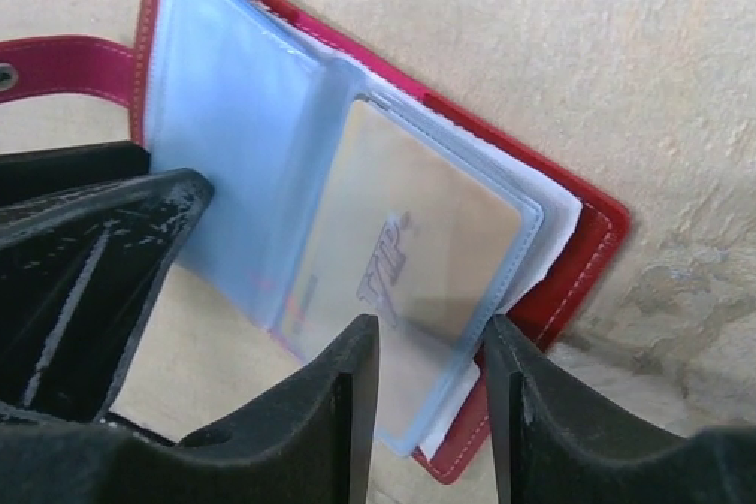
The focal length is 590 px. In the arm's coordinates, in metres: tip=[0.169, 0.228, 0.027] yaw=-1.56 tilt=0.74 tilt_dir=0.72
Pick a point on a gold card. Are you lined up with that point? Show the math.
Gold card: pixel (411, 241)
Where the gripper would land if it went straight down: (445, 317)
Error right in the picture ≈ -0.011 m
Error up in the picture ≈ 0.019 m
Picture right, in the arm's axes = (cos(yaw), sin(yaw)) = (cos(-1.56), sin(-1.56)) = (0.011, -1.000)
Picture up, in the arm's axes = (-sin(yaw), cos(yaw)) = (1.000, 0.011)
Move = error right · picture right + error up · picture up = -0.011 · (0.011, -1.000) + 0.019 · (1.000, 0.011) = (0.019, 0.011) m
Target = tip + move = (0.169, 0.228) + (0.019, 0.011) = (0.188, 0.239) m
Distance to move = √(0.019² + 0.011²) = 0.022 m
Lined up (within 0.02 m)? 0.022 ≥ 0.02, so no
